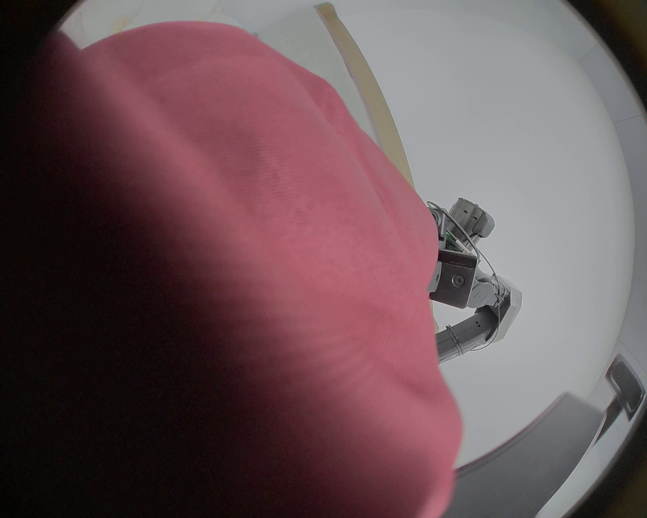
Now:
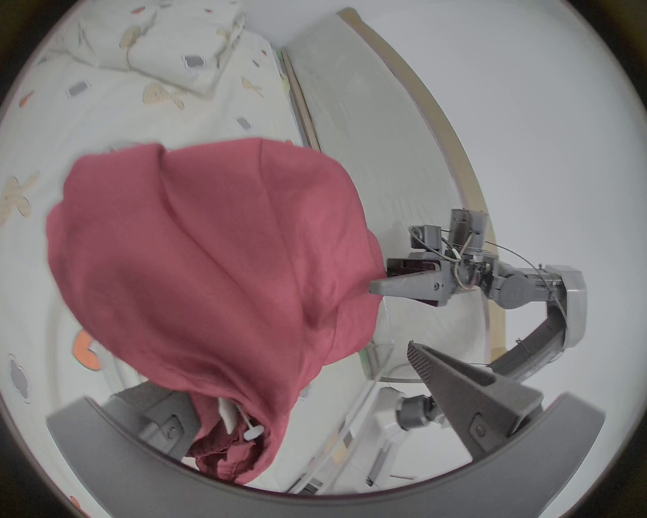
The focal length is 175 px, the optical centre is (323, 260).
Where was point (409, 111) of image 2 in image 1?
[356, 108]
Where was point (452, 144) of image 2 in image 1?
[390, 140]
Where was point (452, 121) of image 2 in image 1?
[396, 120]
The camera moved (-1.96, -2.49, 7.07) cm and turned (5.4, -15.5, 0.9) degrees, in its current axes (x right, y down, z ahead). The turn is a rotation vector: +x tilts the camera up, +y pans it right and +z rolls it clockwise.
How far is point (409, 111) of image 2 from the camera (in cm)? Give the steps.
In image 1: (356, 108)
Lens distortion: too large to triangulate
Depth by eye ≈ 32.5 cm
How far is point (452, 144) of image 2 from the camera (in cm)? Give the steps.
In image 1: (390, 140)
Lens distortion: too large to triangulate
Depth by eye ≈ 32.0 cm
